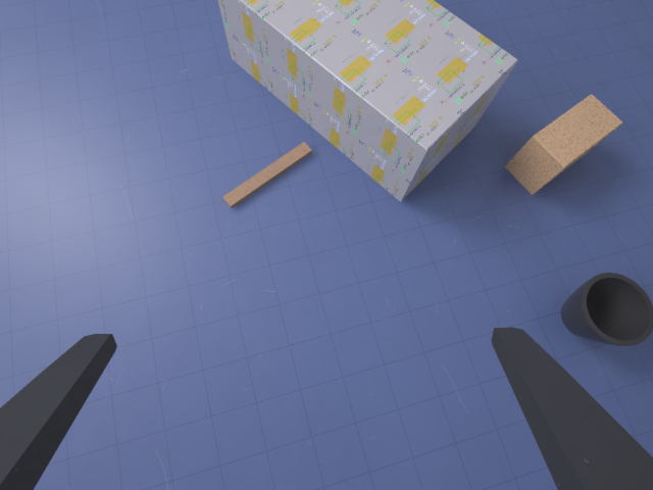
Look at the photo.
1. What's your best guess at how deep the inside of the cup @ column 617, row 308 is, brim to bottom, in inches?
1.5
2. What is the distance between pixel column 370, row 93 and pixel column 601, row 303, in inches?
10.0
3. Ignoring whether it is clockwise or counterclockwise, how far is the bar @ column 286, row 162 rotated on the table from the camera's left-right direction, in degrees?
40
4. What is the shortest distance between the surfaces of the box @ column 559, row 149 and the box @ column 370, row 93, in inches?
1.8
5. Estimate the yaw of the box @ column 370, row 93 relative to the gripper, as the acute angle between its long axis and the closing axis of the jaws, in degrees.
44
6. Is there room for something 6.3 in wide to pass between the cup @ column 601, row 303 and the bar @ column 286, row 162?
Yes.
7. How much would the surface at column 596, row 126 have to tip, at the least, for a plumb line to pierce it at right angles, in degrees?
0
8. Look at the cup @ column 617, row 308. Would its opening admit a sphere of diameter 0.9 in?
Yes.
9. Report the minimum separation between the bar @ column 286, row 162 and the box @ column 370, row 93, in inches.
0.7
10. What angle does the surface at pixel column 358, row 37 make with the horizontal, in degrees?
0
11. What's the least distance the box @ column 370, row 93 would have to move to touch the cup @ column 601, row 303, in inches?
5.9
